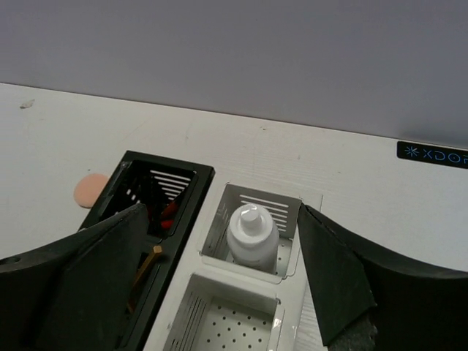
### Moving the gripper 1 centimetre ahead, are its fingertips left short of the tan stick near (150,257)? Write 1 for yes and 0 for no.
1

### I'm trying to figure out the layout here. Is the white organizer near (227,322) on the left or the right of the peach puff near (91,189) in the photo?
right

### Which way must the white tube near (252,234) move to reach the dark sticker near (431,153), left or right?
right

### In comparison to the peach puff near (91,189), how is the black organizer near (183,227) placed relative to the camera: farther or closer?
closer

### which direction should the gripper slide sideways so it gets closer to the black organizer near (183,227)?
left

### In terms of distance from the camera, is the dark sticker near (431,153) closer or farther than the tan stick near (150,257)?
farther

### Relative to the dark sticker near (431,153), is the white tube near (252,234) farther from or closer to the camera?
closer

